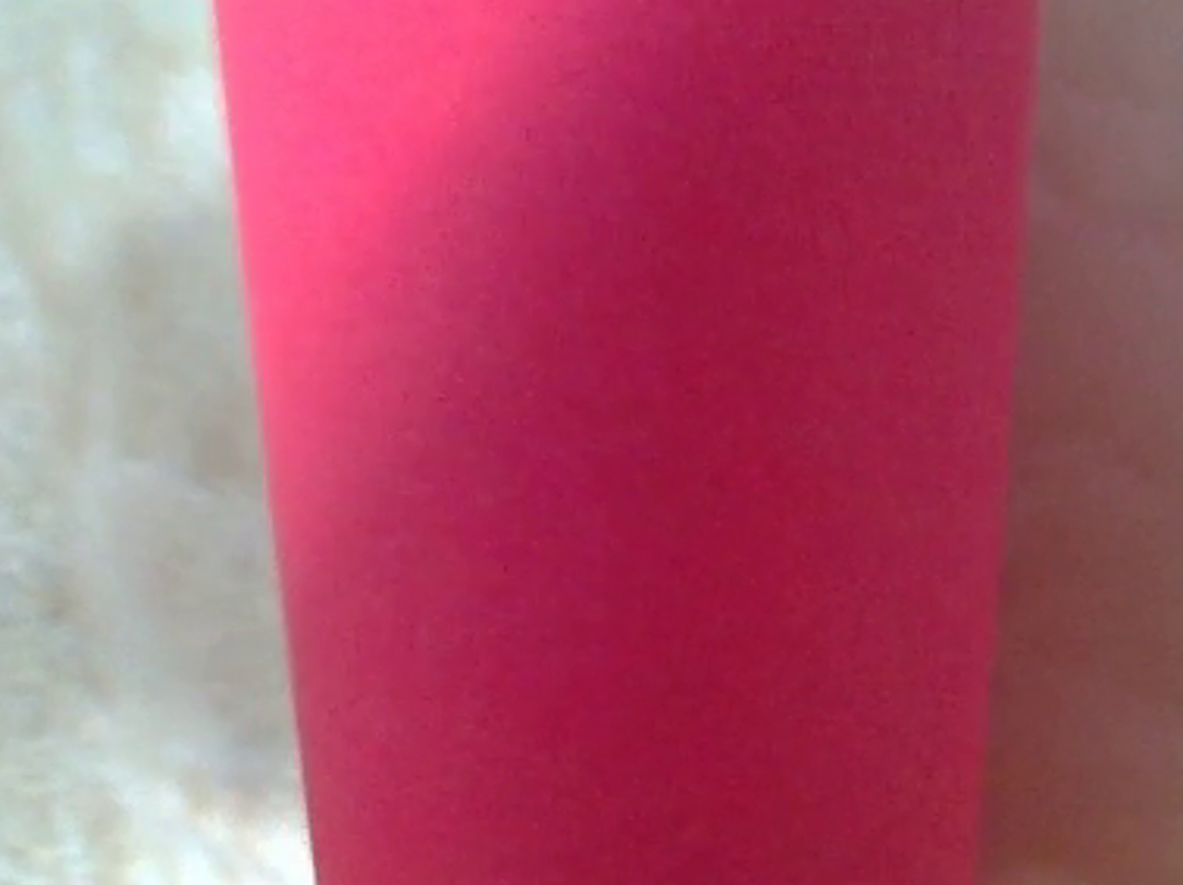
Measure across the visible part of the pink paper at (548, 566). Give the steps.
Actual size ≈ 3.9 cm
Endpoints: (283, 566), (996, 566)
Apparent size = 996 - 283 = 713 px
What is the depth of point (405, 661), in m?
0.065
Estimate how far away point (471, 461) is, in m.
0.060
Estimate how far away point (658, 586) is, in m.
0.060
